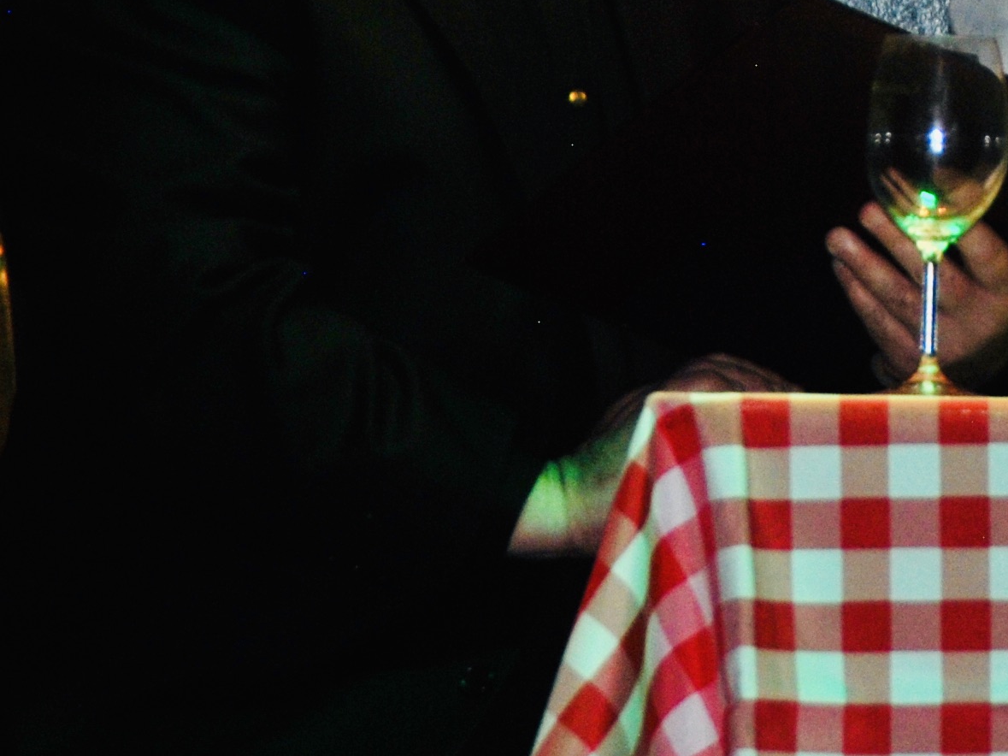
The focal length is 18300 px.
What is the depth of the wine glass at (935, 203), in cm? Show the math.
Edges: (937, 38), (937, 396)
Physical size: about 19.5 cm
Size in pixels = 396 - 38 = 358 px
Distance from the camera = focal length * physical size / size in pixels = 18300 * 19.5 / 358 = 996.8 cm
